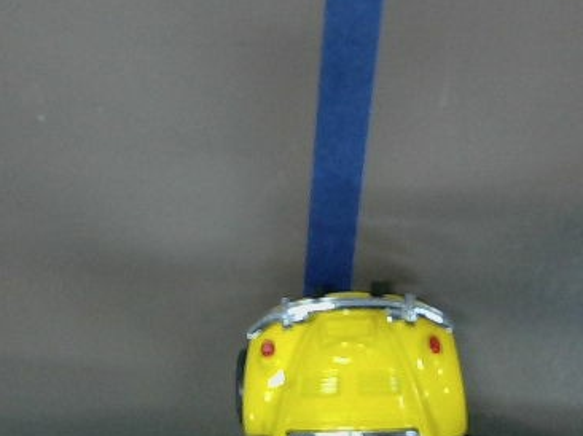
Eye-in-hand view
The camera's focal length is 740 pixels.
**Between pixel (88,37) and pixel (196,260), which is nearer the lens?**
Pixel (88,37)

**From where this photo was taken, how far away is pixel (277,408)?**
~144 mm

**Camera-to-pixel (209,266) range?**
~159 mm

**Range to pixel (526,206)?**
~147 mm

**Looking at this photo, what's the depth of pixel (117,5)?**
~134 mm

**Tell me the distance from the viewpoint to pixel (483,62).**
~134 mm

